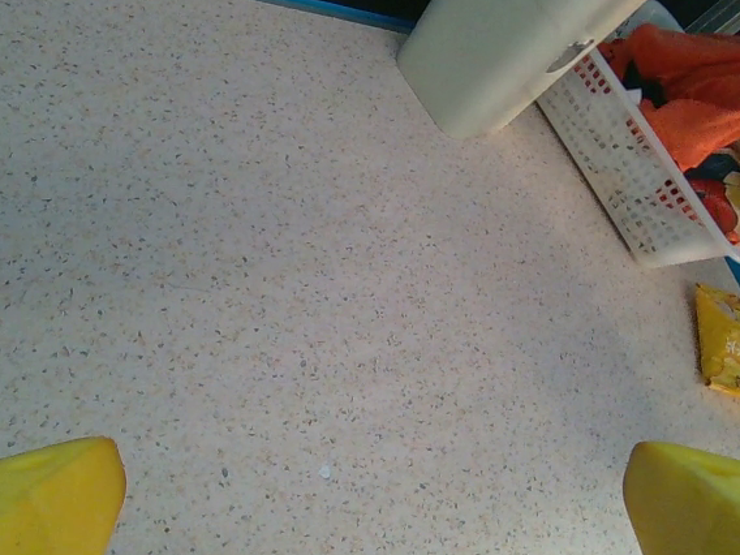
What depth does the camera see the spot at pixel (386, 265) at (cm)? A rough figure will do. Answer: 41cm
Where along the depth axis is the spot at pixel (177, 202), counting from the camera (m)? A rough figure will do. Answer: 0.35m
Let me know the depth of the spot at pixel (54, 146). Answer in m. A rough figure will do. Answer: 0.33m
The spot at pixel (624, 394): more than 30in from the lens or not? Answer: nope
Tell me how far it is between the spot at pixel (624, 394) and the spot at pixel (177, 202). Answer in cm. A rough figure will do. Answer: 43cm
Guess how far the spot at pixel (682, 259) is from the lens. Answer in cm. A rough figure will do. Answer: 54cm
